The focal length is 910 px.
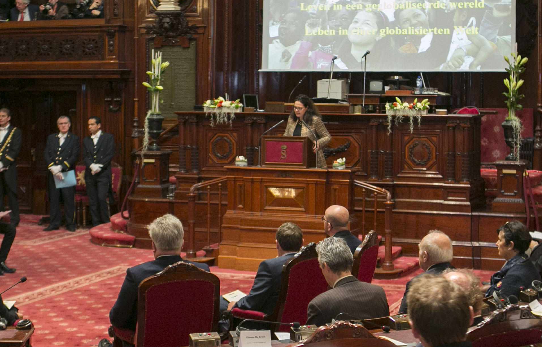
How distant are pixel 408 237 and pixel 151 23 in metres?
5.23

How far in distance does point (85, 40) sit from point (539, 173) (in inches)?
272

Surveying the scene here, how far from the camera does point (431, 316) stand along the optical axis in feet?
8.93

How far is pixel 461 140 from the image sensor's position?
10.2 meters

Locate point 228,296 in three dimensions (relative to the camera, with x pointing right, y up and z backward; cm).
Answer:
(-24, -71, -529)

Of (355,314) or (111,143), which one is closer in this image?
(355,314)

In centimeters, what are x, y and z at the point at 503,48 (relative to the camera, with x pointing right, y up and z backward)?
(315, 170, -1229)

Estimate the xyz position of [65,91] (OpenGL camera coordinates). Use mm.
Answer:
(-3206, 1288, -14355)

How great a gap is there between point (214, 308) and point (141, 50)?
29.0 feet

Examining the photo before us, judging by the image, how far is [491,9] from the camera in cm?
1236

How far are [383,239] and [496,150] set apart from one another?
3.24m

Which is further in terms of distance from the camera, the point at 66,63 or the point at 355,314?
the point at 66,63

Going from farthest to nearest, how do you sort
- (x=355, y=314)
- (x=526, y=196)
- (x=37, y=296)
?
(x=526, y=196), (x=37, y=296), (x=355, y=314)

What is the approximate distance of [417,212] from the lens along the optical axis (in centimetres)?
1019

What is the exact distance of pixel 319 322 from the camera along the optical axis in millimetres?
4290

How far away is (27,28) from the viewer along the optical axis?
1386 centimetres

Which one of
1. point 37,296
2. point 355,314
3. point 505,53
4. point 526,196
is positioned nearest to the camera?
point 355,314

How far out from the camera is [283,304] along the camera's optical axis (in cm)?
531

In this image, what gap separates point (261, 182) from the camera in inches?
378

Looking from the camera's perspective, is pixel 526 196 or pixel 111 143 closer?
pixel 526 196

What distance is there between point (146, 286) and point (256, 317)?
31.7 inches

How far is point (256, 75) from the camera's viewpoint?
1381 cm

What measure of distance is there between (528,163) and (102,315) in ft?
20.6
